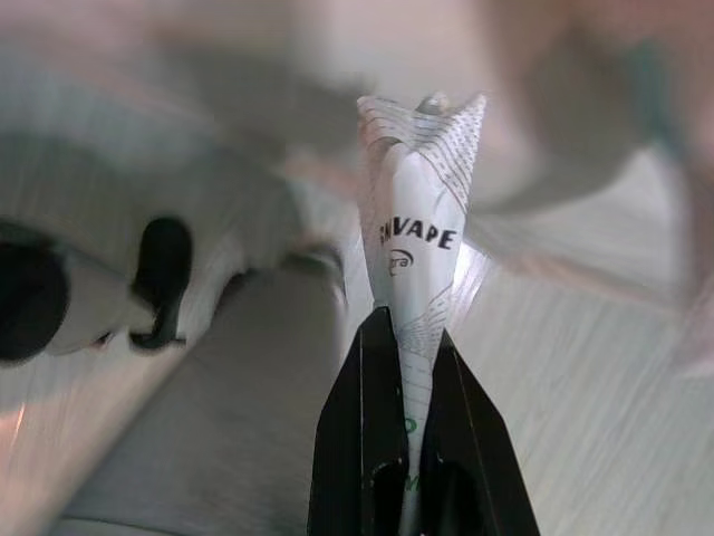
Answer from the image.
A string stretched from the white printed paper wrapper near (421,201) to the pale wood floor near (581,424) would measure 73.7 cm.
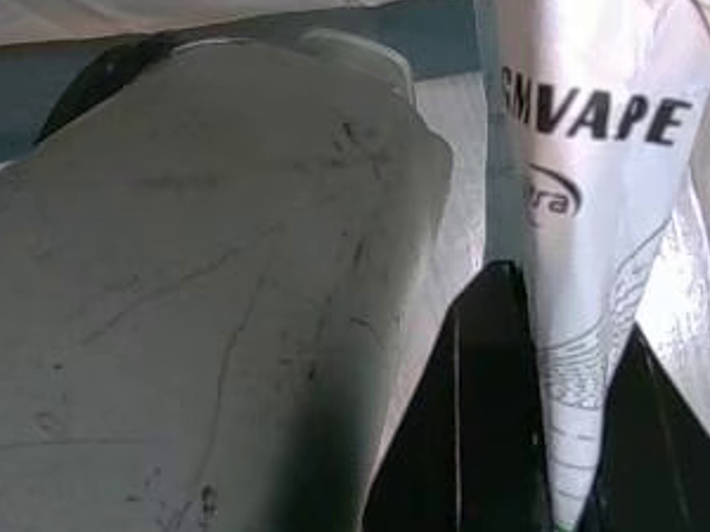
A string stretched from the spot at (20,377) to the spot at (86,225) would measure 2.7 cm.
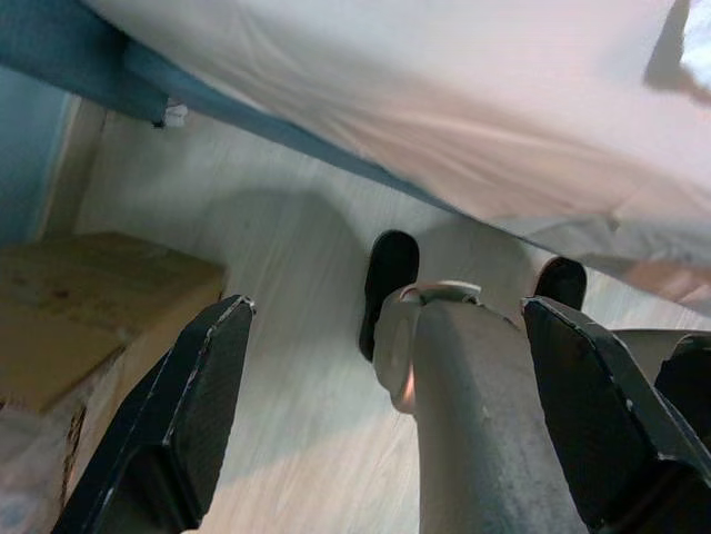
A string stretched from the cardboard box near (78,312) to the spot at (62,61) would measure 20.2 cm.
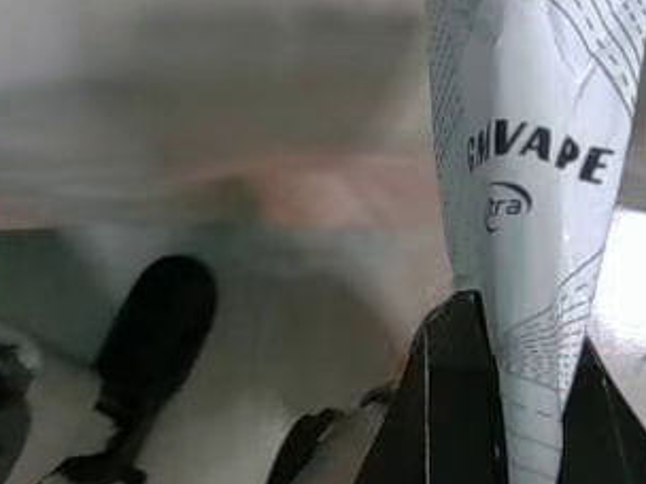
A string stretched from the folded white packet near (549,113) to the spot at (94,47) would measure 18.8 cm.
